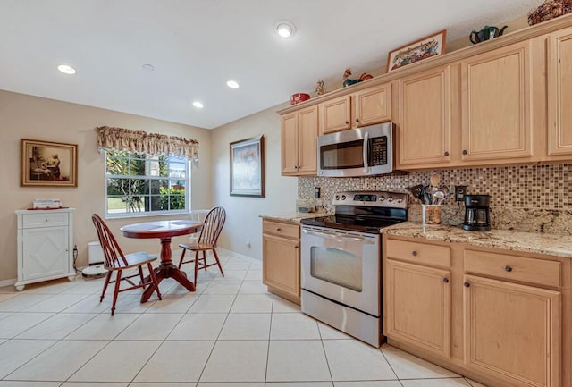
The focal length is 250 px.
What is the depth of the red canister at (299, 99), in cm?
288.3
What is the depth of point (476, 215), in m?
1.763
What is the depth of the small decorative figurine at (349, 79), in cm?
248.8
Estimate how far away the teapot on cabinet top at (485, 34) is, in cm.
175.3
